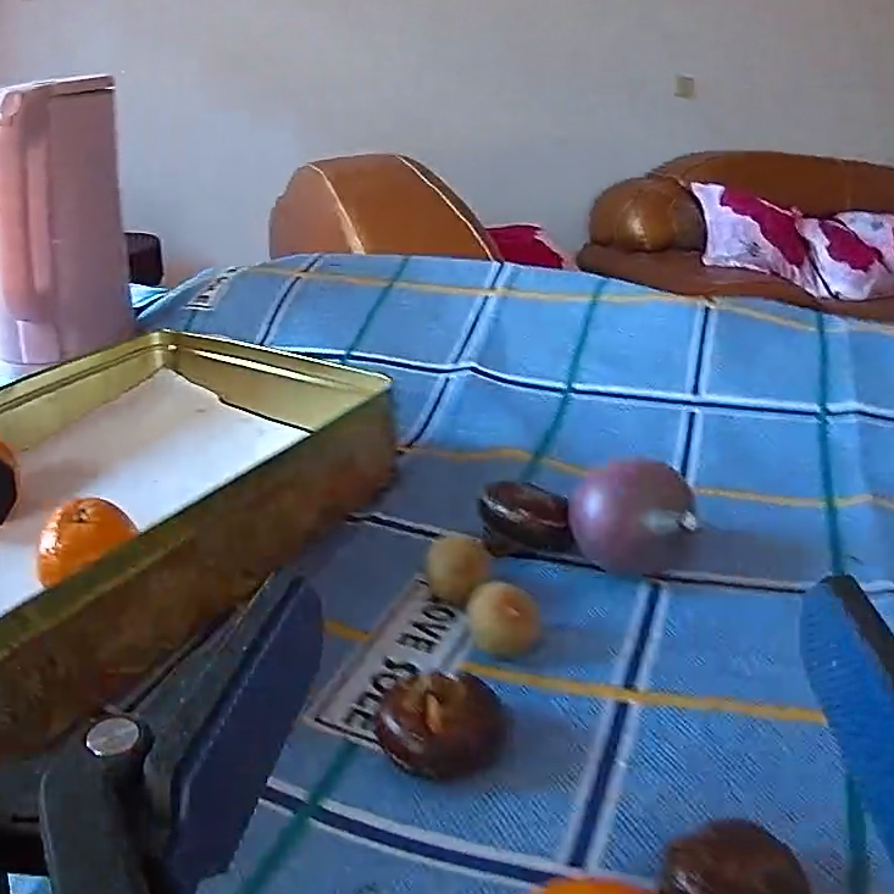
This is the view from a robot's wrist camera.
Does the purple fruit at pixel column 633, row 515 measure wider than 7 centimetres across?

No

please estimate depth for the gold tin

16.5 centimetres

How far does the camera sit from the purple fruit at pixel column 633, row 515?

28.7 centimetres

